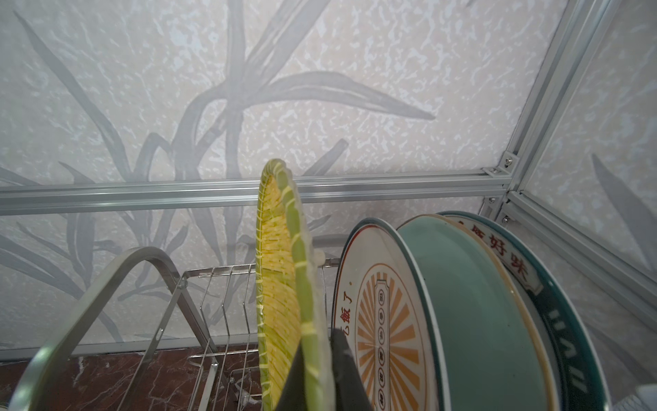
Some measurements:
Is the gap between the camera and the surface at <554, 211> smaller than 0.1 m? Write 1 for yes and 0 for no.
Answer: 0
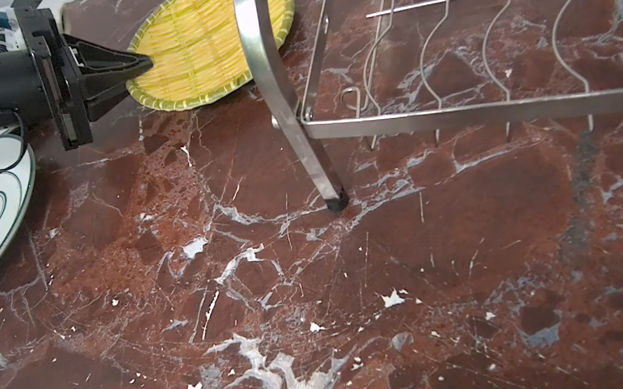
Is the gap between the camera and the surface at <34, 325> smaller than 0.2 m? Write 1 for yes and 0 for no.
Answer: 0
